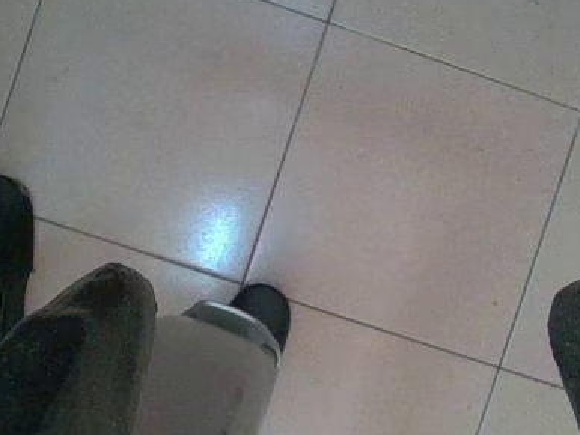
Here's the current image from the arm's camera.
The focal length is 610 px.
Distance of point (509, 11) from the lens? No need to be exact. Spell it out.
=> Sixty-six centimetres.
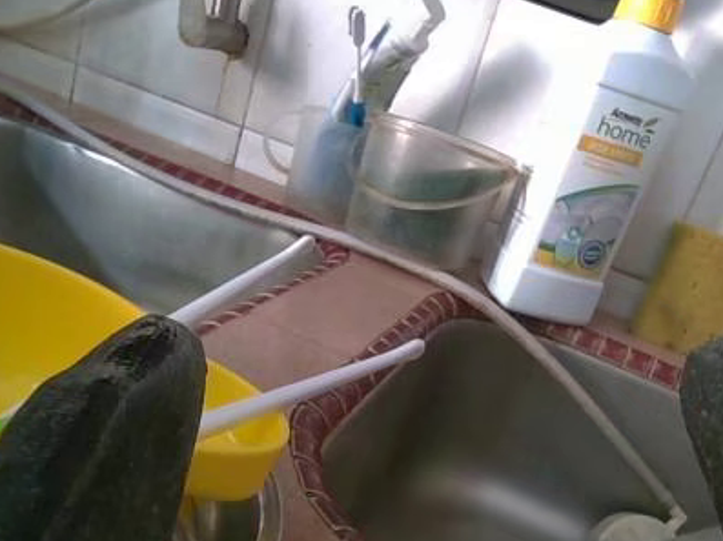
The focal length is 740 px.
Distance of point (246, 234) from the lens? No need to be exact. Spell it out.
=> Fifty-nine centimetres.
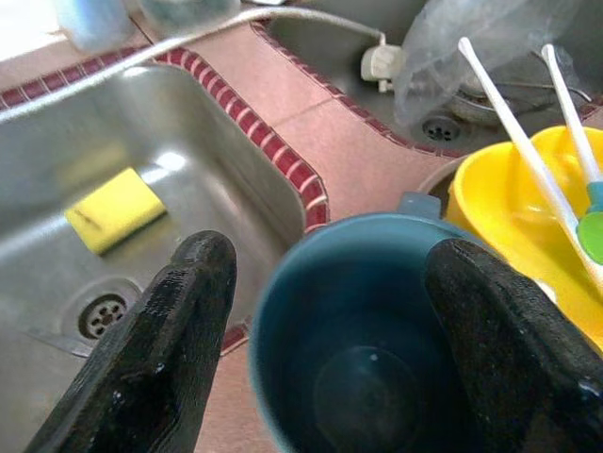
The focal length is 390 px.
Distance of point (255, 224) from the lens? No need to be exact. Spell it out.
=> Forty-two centimetres.
